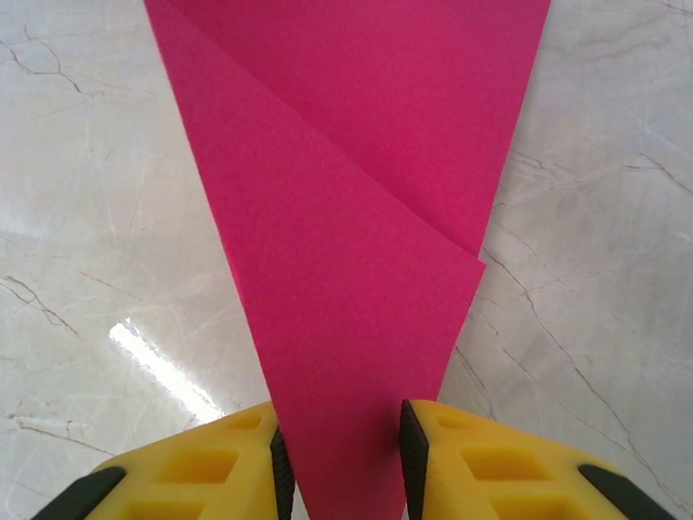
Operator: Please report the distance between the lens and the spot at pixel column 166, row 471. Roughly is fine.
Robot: approx. 6cm
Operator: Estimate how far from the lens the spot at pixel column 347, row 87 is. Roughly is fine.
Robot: approx. 12cm
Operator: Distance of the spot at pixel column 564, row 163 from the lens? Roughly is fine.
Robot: approx. 12cm
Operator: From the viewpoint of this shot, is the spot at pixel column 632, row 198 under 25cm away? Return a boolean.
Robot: true
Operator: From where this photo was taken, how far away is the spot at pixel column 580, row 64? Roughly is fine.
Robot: approx. 12cm
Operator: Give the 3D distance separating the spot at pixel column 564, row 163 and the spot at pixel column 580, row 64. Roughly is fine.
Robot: approx. 3cm
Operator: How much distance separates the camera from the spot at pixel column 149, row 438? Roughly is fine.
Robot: approx. 12cm
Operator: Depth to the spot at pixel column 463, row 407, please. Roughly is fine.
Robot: approx. 11cm
